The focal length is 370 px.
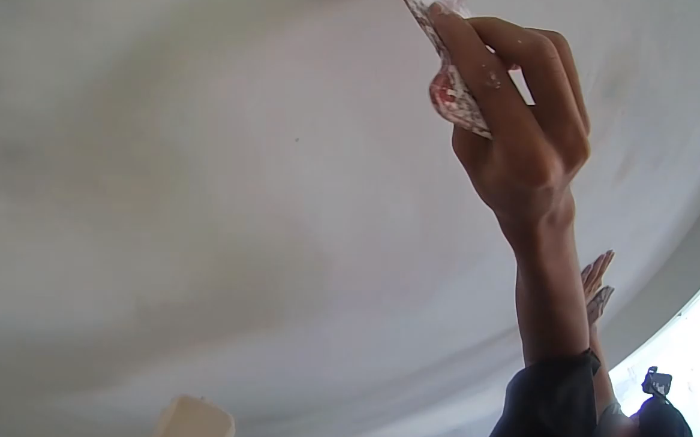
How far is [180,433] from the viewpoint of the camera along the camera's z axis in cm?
38.9

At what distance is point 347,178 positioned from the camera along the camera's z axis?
31.3 centimetres

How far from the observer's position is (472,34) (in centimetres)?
14.5

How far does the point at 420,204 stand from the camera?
0.366m

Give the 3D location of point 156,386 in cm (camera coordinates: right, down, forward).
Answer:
(-28.6, 26.0, 46.4)

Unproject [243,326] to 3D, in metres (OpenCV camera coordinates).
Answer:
(-0.131, 0.136, 0.435)

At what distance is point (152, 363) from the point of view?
42.2 centimetres

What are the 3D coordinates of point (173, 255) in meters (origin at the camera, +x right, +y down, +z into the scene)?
(-0.158, 0.033, 0.304)

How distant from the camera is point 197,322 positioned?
15.53 inches

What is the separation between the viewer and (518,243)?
22.8 cm

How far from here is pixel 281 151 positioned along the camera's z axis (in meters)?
0.271

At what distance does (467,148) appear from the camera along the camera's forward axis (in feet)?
0.615
